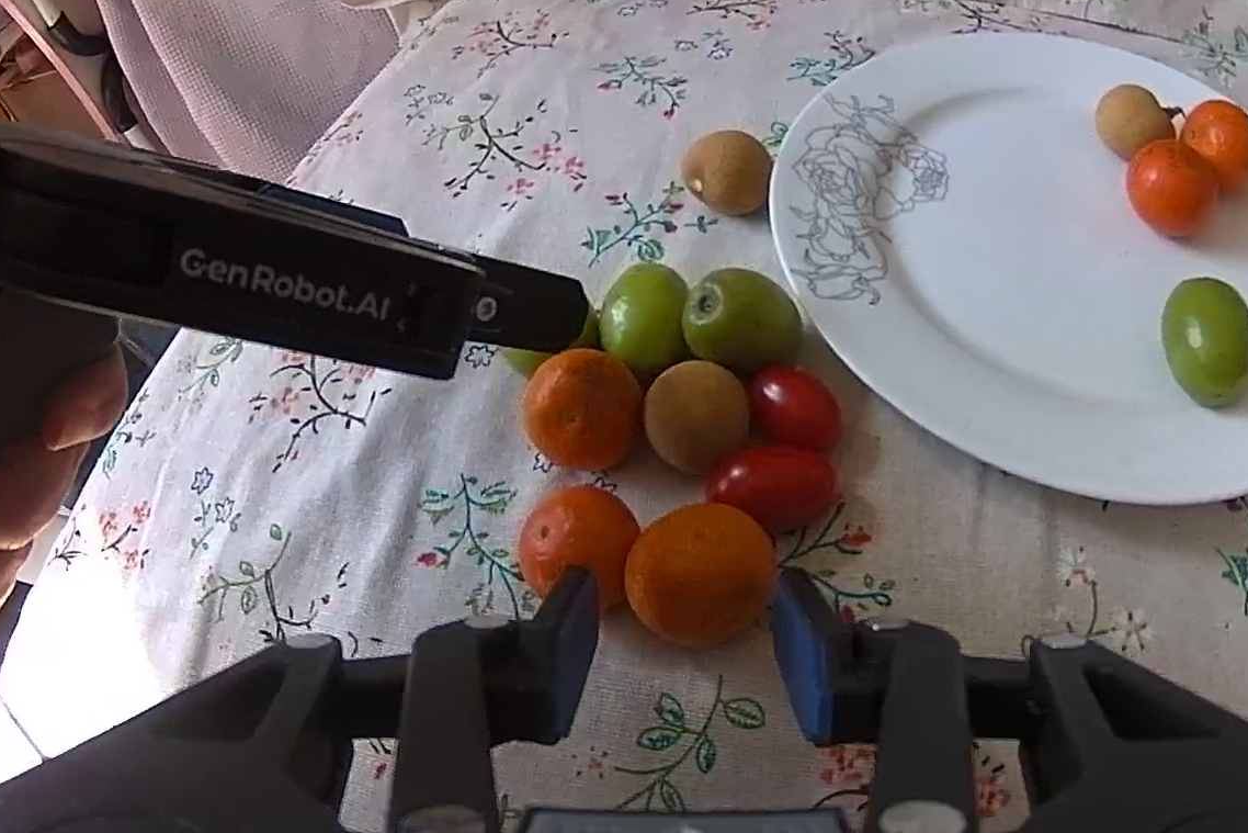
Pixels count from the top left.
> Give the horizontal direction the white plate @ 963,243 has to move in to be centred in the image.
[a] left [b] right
a
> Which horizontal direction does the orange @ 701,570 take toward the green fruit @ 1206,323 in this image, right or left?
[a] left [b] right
b
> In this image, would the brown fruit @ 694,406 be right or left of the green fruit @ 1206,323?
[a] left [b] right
a
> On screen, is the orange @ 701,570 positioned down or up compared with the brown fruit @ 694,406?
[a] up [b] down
b
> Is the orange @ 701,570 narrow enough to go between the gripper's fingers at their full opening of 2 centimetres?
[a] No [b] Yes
a
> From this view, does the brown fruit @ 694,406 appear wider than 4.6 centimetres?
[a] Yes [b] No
b
